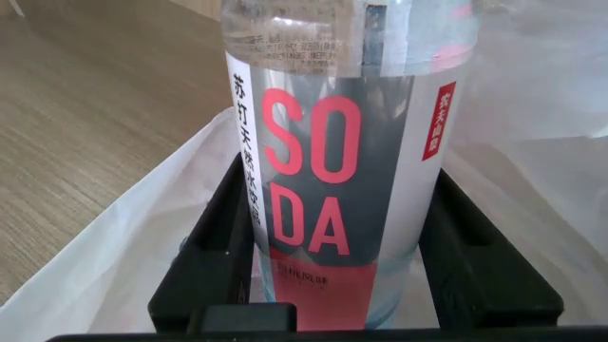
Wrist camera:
[request] I'm trying to figure out if the spot at pixel 163,261 or the spot at pixel 554,64 is closer to the camera. Which?
[reply] the spot at pixel 163,261
[request] closer to camera: the spot at pixel 177,209 or the spot at pixel 192,40?
[reply] the spot at pixel 177,209
[request] Let me know the depth of the spot at pixel 133,273. (Unit: metres)
[reply] 0.178 meters
[request] what's the real distance the spot at pixel 192,40 to the spot at pixel 133,273
(Unit: metres)
[reply] 0.265 meters
[request] Can you tell how far the spot at pixel 192,22 is from the camera (metres)?
[reply] 0.369 meters
[request] Distance of the spot at pixel 162,41 from the lens (metres)?
[reply] 0.335 meters
[request] I'm wondering how far the spot at pixel 163,261 is from the spot at pixel 192,22. (Unit: metres)
[reply] 0.301 meters
[request] Compute the norm of the vector from the spot at pixel 554,64 to the spot at pixel 162,41. (Unit: metres)
[reply] 0.362 meters
